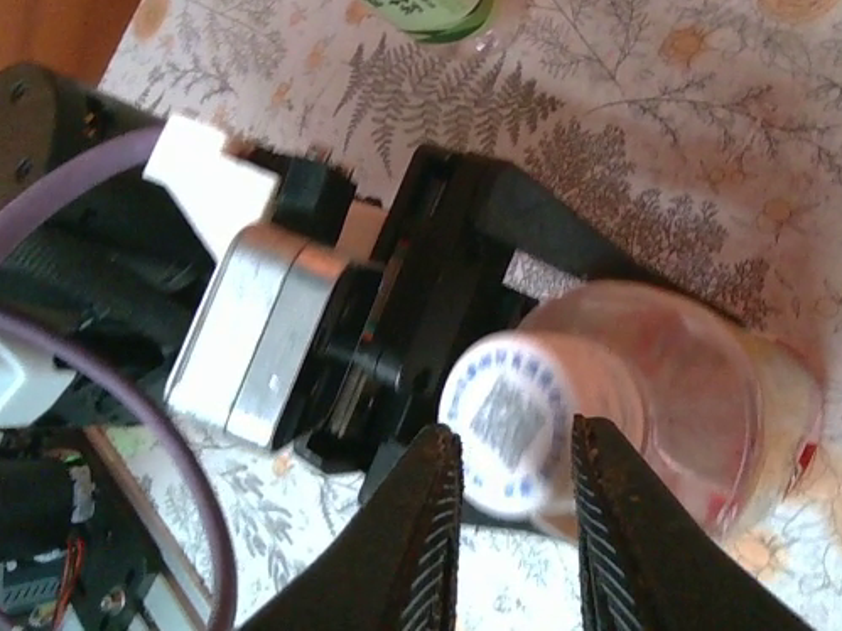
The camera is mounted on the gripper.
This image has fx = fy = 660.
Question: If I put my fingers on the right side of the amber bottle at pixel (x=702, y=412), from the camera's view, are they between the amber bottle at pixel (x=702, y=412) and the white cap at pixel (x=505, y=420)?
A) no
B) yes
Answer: A

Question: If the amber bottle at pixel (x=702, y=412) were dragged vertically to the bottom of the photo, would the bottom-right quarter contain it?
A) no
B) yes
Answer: B

